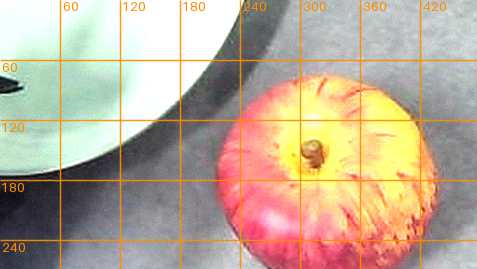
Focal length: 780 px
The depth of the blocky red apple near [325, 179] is 24.9 cm.
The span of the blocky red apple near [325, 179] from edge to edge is 7.2 cm.
